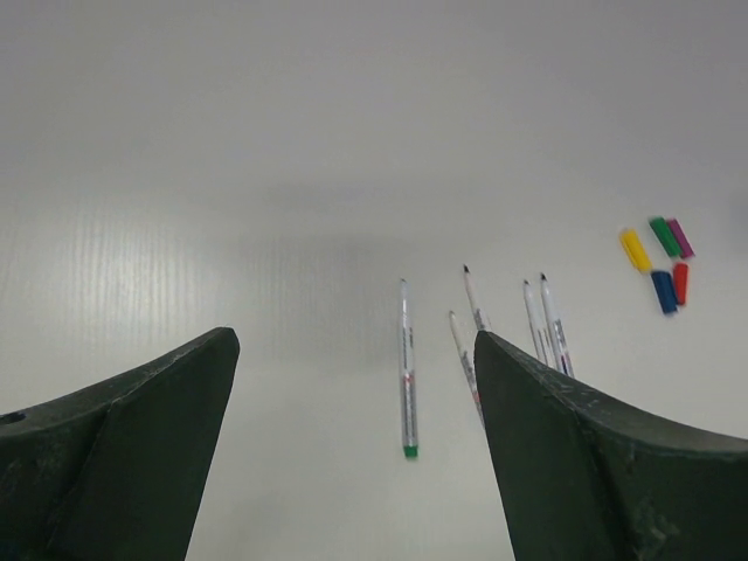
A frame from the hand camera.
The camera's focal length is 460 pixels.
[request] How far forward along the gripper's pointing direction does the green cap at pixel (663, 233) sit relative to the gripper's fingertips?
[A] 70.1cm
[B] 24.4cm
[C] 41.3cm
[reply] [B]
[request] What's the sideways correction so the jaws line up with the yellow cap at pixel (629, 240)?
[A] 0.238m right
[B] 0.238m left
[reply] [A]
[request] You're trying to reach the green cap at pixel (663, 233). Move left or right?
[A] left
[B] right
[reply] [B]
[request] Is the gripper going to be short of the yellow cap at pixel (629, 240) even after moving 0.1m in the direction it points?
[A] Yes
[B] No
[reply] [A]
